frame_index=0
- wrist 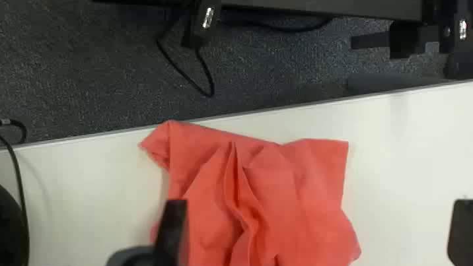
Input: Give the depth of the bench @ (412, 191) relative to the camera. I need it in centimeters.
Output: The bench @ (412, 191) sits about 57.8 cm away.
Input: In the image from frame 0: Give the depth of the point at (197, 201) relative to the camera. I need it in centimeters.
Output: I'd estimate 47.3 cm.
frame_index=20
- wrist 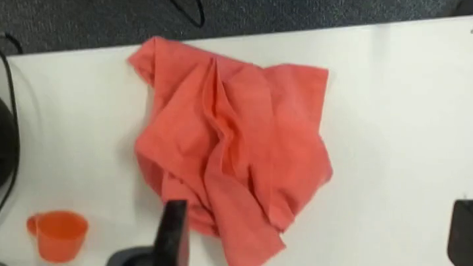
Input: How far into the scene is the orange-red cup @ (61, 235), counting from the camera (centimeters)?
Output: It's roughly 55.5 cm from the lens.
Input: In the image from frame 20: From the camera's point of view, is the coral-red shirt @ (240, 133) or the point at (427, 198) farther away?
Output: The point at (427, 198) is deeper.
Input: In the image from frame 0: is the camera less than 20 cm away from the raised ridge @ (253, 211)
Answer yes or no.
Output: no
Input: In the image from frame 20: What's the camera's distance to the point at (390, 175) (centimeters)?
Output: About 62.0 cm.
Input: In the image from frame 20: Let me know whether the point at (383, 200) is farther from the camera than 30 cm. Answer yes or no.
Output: yes
